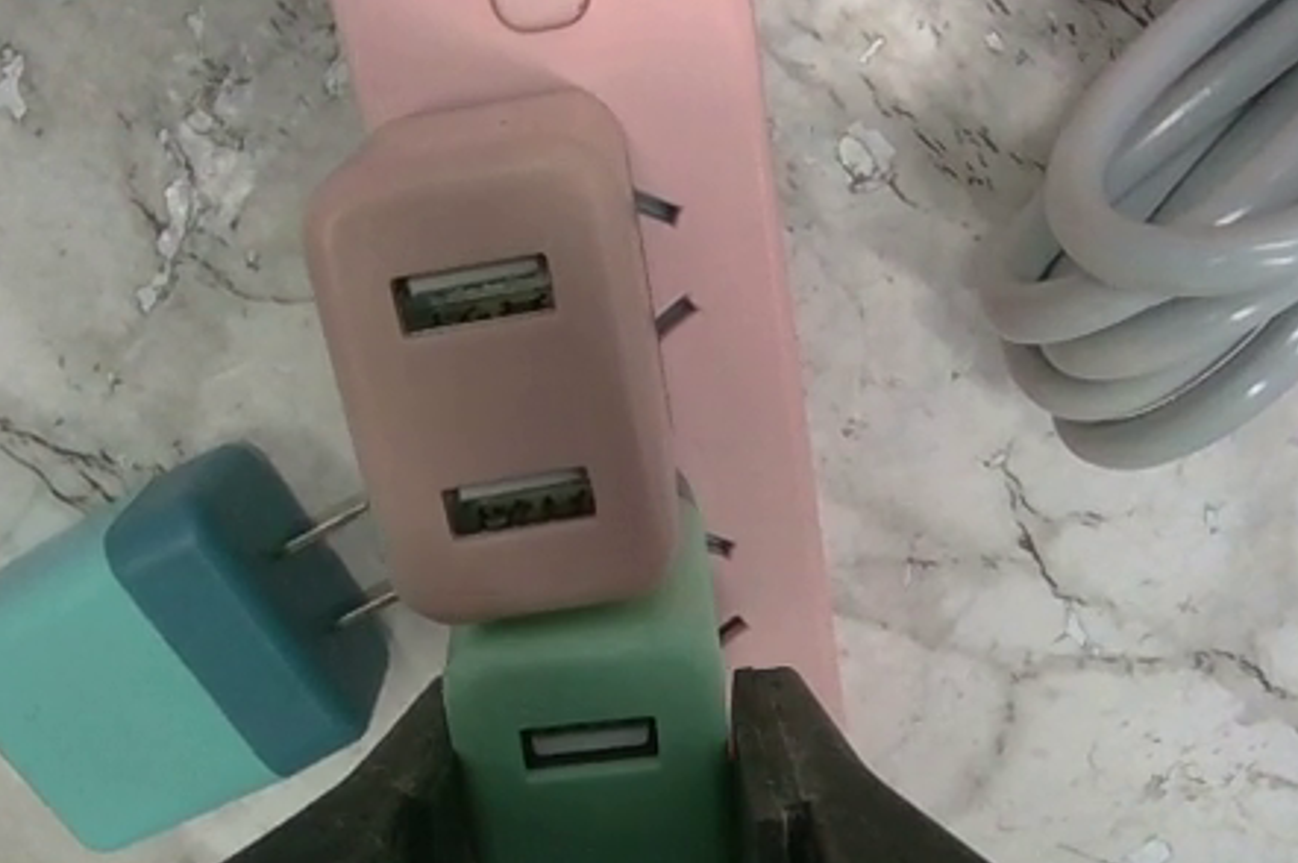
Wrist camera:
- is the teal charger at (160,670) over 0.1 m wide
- No
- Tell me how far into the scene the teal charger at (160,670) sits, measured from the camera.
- 0.162 m
